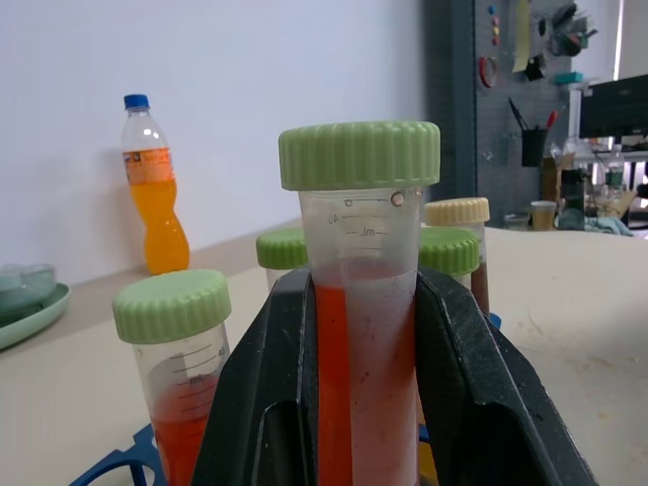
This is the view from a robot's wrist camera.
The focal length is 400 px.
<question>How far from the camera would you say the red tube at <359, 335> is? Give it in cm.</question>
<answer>Roughly 8.3 cm.</answer>
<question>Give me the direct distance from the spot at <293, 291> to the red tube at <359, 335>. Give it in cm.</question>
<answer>roughly 1.7 cm</answer>
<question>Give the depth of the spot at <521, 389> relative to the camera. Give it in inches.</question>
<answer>Roughly 2.3 in from the viewpoint.</answer>
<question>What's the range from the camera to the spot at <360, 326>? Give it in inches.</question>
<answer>The spot at <360, 326> sits about 3.3 in away.</answer>
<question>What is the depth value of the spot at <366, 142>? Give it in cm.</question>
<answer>Maybe 7.4 cm.</answer>
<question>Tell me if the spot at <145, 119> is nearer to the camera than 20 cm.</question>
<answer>no</answer>
